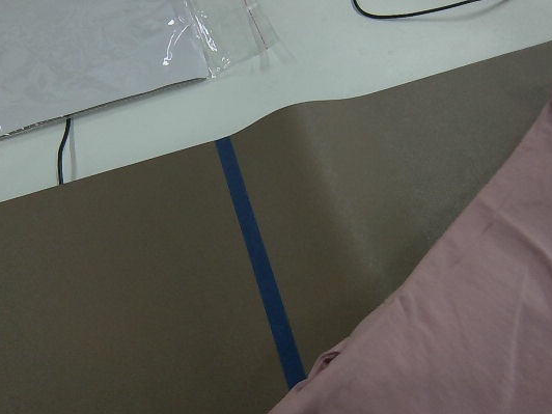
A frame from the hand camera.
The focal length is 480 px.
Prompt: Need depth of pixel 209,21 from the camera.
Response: around 52.8 cm

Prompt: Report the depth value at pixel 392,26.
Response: around 50.0 cm

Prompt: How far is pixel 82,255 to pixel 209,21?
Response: around 34.0 cm

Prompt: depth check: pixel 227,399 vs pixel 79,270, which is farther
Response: pixel 79,270

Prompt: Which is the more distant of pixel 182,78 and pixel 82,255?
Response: pixel 182,78

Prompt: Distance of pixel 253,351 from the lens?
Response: around 24.6 cm

